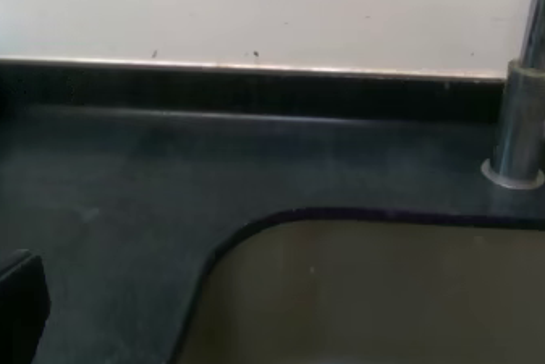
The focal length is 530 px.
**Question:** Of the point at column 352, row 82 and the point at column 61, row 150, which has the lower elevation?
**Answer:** It's the point at column 61, row 150.

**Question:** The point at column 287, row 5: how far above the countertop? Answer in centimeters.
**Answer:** Its height is 10.9 cm.

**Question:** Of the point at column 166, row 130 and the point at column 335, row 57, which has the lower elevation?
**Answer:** The point at column 166, row 130 is lower.

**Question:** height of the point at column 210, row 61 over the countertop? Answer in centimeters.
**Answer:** Its height is 5.2 cm.

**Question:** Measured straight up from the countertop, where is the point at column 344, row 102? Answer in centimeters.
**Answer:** Its height is 2.0 cm.

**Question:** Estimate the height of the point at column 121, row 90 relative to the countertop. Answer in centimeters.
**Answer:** It's 2.5 cm up.

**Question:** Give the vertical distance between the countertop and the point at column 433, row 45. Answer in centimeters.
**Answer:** It's 7.4 cm up.

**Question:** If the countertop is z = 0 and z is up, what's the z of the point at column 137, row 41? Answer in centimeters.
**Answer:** Its height is 7.1 cm.

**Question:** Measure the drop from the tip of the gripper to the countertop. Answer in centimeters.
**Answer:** The tips are 16.7 cm up.

